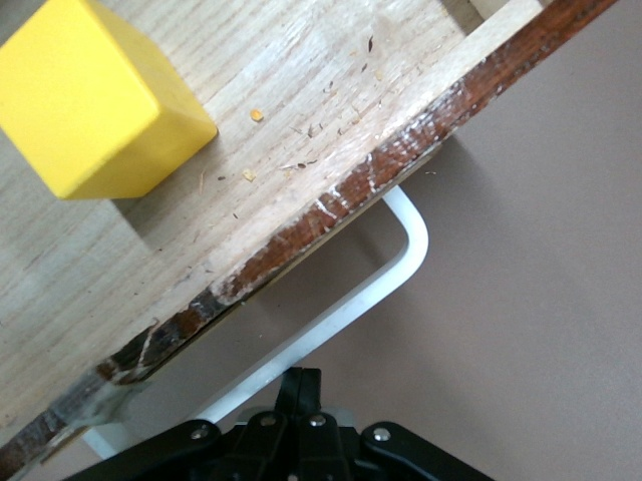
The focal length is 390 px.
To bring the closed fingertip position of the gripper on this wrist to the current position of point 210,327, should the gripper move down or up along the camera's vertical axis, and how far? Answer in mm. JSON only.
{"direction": "up", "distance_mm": 34}

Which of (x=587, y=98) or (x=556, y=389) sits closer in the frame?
(x=587, y=98)

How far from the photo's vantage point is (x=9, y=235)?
0.19 meters

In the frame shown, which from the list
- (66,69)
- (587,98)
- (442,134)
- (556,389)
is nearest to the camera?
(442,134)

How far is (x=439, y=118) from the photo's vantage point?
3.91 inches

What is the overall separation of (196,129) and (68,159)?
0.04 m

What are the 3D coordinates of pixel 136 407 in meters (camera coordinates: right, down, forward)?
(-0.156, 0.136, 0.322)

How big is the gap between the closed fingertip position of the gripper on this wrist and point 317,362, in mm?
135

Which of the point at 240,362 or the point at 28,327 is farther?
the point at 240,362

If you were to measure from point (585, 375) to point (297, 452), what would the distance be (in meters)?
0.26

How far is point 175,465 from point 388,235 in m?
0.21

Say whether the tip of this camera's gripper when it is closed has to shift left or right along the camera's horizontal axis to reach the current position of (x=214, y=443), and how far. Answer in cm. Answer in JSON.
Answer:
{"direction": "left", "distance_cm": 2.0}

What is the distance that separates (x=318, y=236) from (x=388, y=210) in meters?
0.18

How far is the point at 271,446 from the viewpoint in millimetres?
104

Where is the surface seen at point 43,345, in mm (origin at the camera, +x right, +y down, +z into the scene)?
(-143, 51, 196)

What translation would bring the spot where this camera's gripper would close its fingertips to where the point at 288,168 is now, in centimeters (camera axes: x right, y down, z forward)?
(-0.5, -9.5, 0.5)

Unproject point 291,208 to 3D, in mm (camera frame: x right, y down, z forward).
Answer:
(-12, -13, 140)

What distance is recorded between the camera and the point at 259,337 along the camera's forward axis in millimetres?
300

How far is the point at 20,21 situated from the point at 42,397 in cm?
18.1

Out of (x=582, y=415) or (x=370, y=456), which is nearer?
(x=370, y=456)

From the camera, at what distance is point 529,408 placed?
277 mm

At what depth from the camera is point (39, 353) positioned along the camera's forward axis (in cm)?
19.7

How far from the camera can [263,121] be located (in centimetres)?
16.9

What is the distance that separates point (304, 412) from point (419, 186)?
19.0 cm

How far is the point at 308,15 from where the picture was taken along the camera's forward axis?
0.16 meters

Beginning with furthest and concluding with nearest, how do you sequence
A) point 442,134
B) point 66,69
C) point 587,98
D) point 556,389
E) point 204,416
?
point 556,389 > point 587,98 > point 204,416 > point 66,69 > point 442,134

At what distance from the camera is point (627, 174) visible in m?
0.25
